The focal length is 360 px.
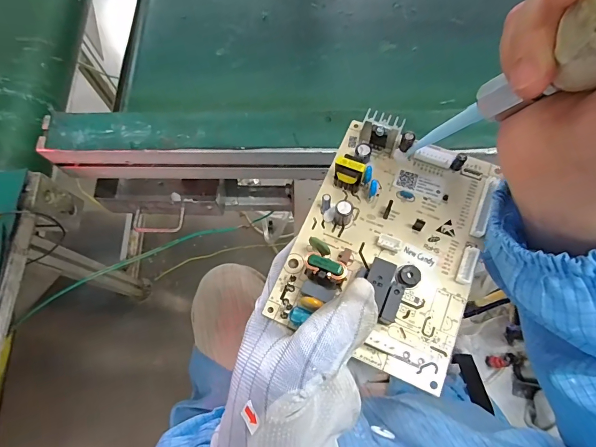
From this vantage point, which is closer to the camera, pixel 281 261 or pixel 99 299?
pixel 281 261

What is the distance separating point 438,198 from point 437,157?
2.6cm

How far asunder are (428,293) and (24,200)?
1.270 feet

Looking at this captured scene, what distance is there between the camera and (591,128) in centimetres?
12.2

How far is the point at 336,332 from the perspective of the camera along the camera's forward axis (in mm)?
166

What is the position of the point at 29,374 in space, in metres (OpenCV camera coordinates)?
(-0.812, 0.456, 1.083)

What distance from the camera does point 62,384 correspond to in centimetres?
117.1

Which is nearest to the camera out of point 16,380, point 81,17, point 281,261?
point 281,261

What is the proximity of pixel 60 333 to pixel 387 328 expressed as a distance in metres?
1.333

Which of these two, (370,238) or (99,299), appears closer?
(370,238)

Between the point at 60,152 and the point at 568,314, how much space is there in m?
0.417

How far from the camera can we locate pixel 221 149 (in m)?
0.349

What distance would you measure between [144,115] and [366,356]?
313 millimetres

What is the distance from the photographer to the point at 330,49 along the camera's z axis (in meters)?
0.395

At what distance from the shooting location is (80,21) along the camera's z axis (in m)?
0.491

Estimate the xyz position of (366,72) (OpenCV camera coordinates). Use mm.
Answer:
(74, -163, 386)

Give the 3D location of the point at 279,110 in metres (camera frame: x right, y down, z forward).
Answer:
(-0.019, -0.114, 0.361)

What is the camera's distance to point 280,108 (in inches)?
14.24

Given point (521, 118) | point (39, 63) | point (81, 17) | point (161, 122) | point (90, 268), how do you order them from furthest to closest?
point (90, 268) > point (81, 17) > point (39, 63) > point (161, 122) > point (521, 118)

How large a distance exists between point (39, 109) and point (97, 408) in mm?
1208

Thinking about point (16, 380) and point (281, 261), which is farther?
point (16, 380)

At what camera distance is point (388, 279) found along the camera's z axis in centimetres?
18.6

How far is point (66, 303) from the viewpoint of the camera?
1209mm
